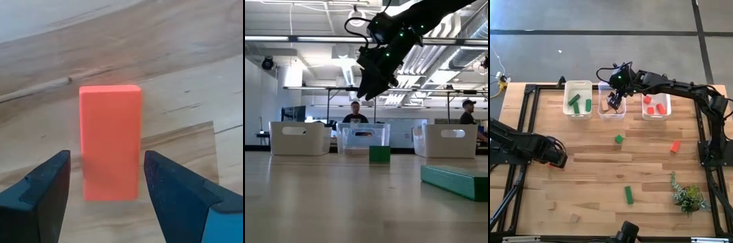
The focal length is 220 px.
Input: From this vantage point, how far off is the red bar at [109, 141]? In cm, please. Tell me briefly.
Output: Close to 10.6 cm.
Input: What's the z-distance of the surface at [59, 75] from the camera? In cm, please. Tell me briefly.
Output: Maybe 10.8 cm.
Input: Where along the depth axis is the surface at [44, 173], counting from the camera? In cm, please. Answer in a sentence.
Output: The surface at [44, 173] sits about 7.5 cm away.
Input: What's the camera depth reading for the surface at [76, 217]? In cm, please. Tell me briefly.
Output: About 13.5 cm.
